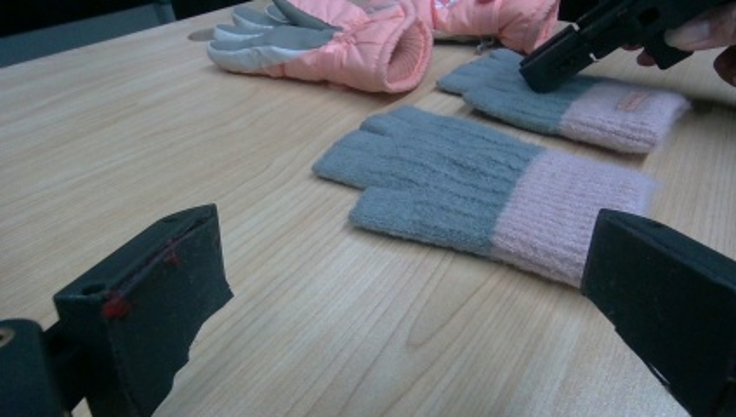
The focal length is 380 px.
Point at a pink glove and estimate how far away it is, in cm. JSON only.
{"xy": [351, 46], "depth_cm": 27.1}
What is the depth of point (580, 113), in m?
0.23
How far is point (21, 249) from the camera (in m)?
0.18
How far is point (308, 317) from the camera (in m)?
0.14
